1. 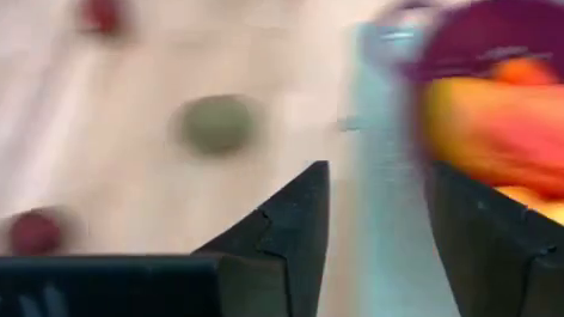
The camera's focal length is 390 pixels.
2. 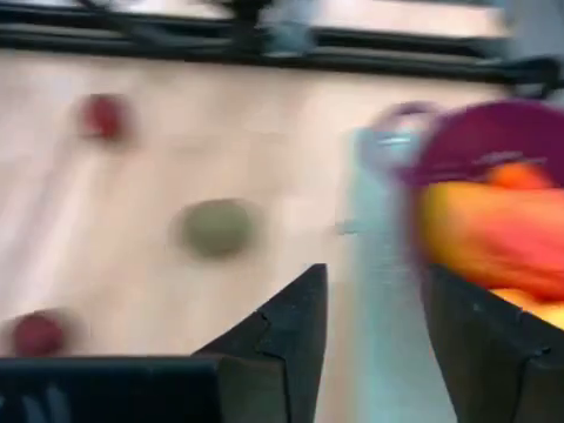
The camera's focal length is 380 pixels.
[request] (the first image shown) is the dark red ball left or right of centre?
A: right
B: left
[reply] B: left
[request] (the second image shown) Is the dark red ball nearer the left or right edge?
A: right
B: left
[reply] B: left
